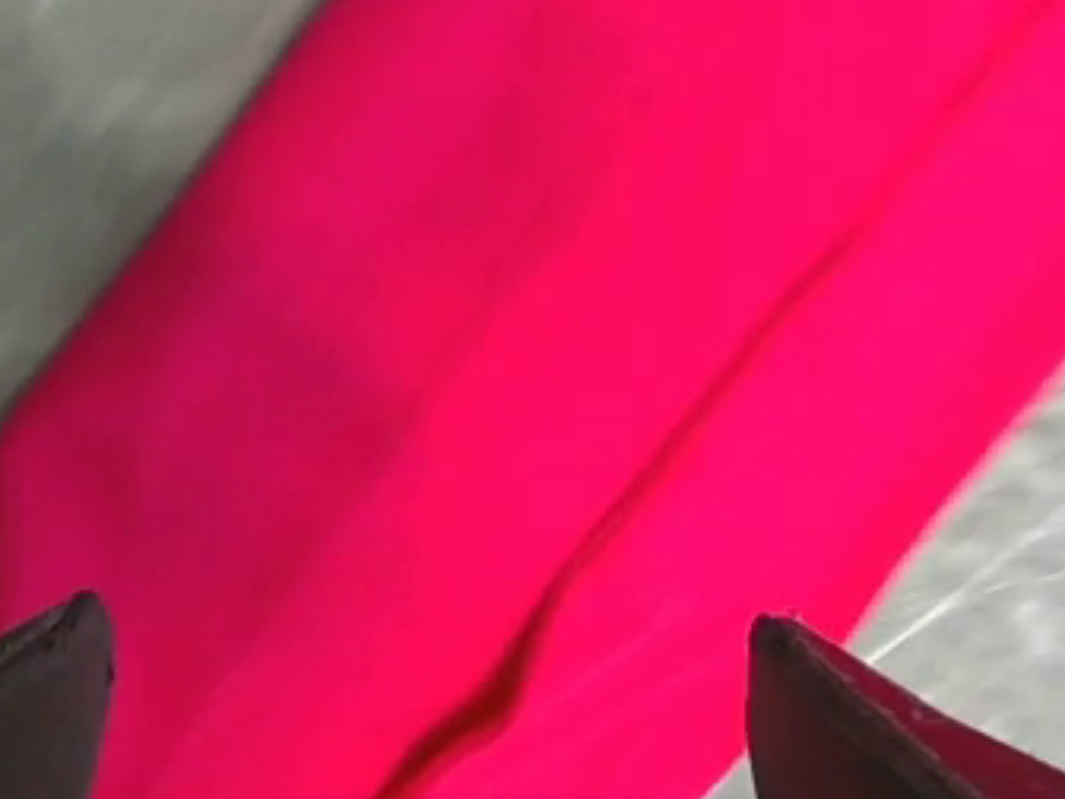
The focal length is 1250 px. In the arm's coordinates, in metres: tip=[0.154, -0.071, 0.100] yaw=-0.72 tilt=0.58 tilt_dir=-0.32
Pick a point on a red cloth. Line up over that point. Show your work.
Red cloth: at (778, 74)
Where the gripper would land: (175, 310)
Gap right in the image ≈ 0.125 m
Gap up in the image ≈ 0.019 m
Image right, in the arm's axes = (cos(yaw), sin(yaw)) = (cos(-0.72), sin(-0.72)) = (0.752, -0.659)
Image up, in the arm's axes = (-sin(yaw), cos(yaw)) = (0.659, 0.752)
Move = gap right · image right + gap up · image up = 0.125 · (0.752, -0.659) + 0.019 · (0.659, 0.752) = (0.107, -0.068) m
Target = tip + move = (0.154, -0.071) + (0.107, -0.068) = (0.261, -0.139) m
Length of the move = √(0.107² + (-0.068)²) = 0.127 m
Lined up before the move (within 0.02 m)? 0.127 ≥ 0.02, so no
